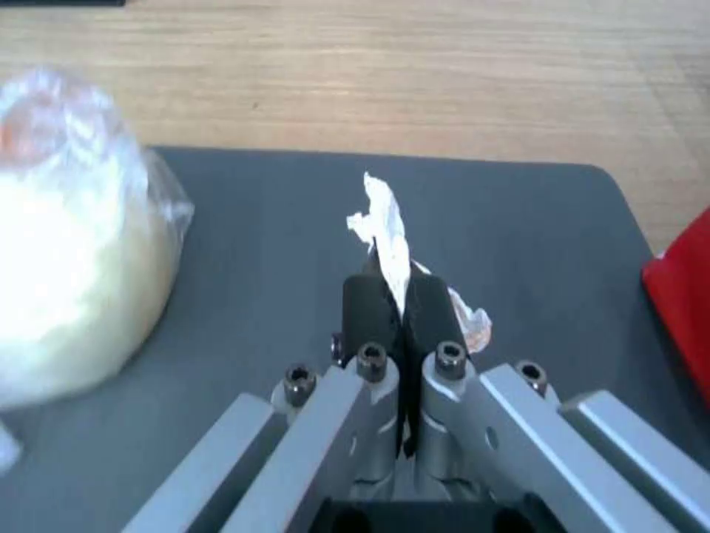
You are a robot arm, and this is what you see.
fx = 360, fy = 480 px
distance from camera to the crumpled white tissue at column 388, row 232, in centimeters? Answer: Approximately 13.4 cm.
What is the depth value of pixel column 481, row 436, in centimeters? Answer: The camera is 8.1 cm from pixel column 481, row 436.
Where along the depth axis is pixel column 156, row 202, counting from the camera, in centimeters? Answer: Close to 15.4 cm.
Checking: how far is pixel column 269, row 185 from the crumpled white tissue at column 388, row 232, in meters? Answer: 0.095 m
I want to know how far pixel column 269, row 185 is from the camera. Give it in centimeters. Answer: 20.3 cm or so.
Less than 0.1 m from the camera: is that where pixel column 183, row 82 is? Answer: No
